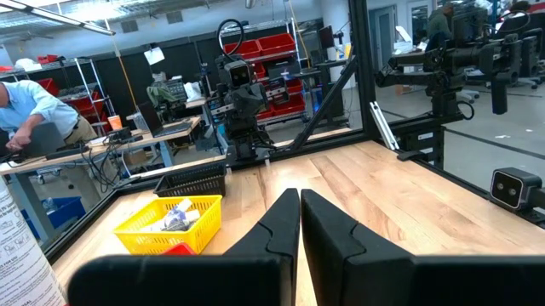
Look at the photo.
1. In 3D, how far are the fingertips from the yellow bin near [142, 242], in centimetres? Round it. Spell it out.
Forty centimetres
